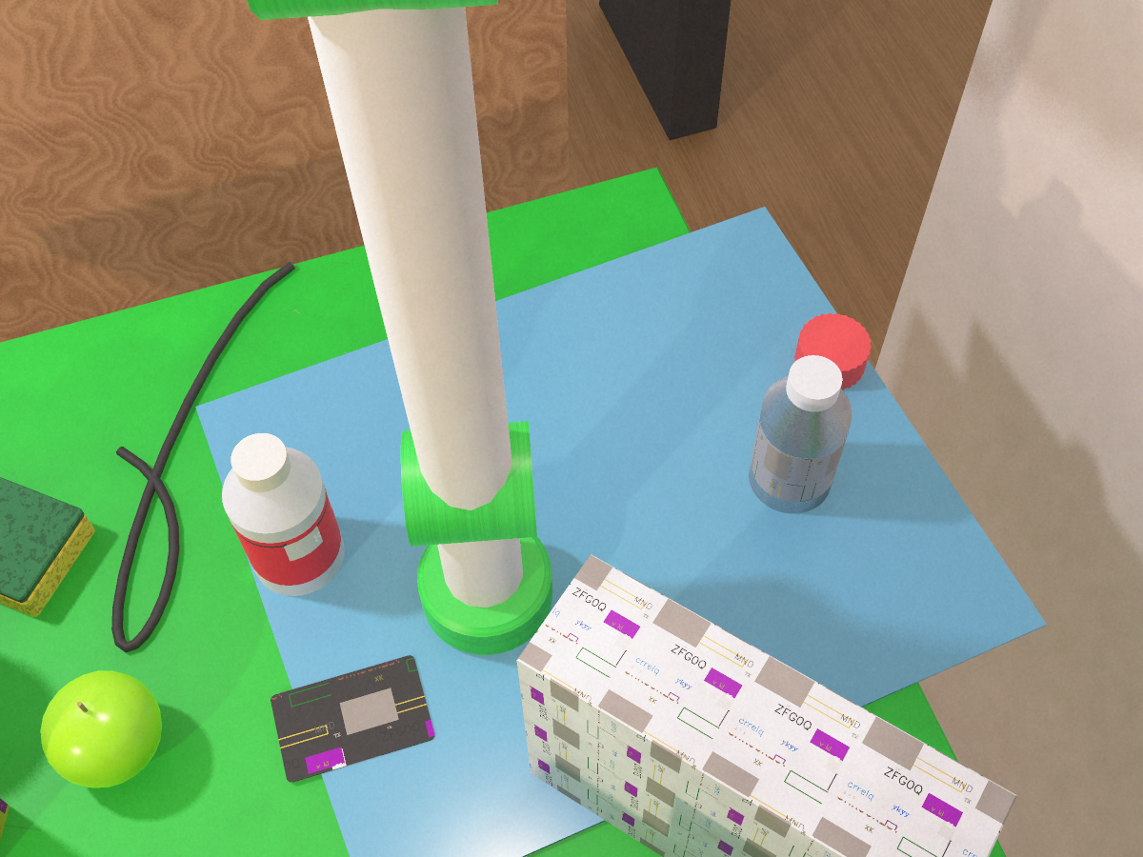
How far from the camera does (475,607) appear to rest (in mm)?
773

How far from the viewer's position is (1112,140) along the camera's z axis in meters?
0.900

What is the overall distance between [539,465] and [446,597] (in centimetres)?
12.5

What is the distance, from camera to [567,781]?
725mm

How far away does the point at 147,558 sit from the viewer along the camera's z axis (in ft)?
2.737

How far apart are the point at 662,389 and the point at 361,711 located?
0.287 metres

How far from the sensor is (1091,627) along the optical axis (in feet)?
3.662

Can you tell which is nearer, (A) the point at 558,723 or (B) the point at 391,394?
(A) the point at 558,723

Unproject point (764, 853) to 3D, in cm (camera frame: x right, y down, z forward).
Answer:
(8.9, 19.7, 62.4)

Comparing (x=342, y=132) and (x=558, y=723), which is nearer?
(x=342, y=132)

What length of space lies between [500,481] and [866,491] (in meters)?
0.292

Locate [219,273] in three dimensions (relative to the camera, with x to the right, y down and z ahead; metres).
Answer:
(-0.341, -0.150, 1.303)

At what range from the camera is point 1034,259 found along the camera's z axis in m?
1.036

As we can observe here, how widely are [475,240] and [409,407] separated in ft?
0.435

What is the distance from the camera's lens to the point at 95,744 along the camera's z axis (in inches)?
28.20

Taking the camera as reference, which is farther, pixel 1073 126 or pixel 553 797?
pixel 1073 126

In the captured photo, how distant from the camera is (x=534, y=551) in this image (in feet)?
2.596
